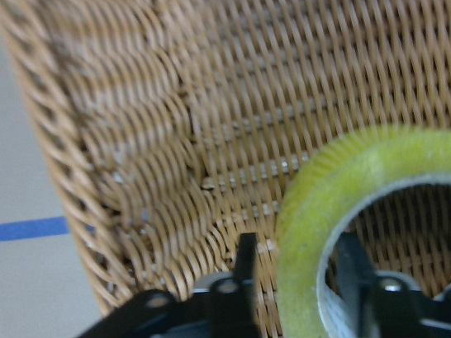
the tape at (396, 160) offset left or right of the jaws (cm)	right by 3.1
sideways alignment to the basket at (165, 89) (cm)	left by 6.3
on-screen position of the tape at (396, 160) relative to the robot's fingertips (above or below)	above
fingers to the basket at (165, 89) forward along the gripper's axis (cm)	3.8
